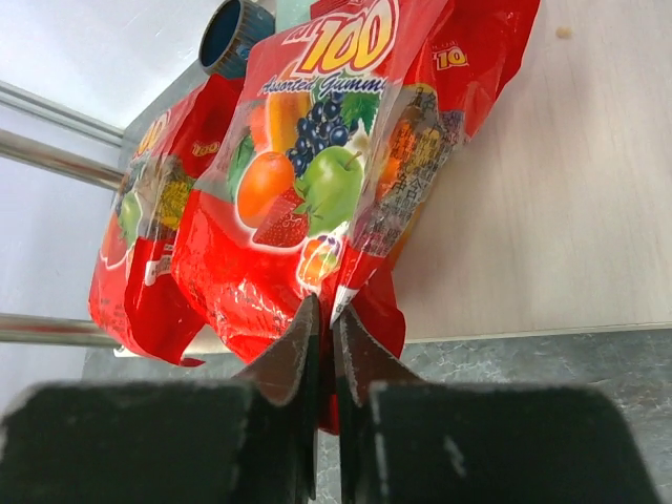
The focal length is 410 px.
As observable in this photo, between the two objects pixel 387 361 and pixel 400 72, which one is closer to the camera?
pixel 387 361

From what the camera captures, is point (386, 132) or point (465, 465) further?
point (386, 132)

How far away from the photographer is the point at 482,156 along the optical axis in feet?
0.58

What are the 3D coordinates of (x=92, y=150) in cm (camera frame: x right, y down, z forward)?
(-46.8, -19.8, 78.9)

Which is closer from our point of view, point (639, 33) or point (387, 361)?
point (387, 361)

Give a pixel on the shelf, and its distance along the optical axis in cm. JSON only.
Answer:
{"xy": [546, 210], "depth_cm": 15.4}

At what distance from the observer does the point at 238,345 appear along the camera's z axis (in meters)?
0.17

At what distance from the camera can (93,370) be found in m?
0.61

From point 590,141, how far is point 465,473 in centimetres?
15.7

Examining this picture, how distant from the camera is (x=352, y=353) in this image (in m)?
0.10

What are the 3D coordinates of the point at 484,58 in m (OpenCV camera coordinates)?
(0.052, -0.067, 0.141)

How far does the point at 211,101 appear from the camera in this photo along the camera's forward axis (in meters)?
0.25

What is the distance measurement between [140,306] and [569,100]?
222 mm

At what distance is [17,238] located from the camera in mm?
678

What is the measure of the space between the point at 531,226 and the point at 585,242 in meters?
0.02

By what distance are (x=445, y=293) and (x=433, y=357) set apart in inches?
3.16

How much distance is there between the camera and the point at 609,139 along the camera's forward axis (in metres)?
0.14

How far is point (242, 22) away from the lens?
379mm
